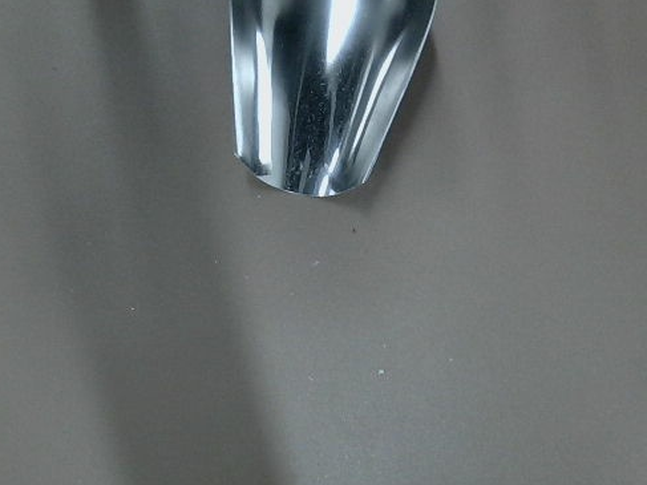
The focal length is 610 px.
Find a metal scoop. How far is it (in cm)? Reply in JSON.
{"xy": [331, 17], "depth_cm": 29.4}
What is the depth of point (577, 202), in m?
0.326
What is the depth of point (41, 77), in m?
0.337
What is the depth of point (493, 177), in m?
0.328
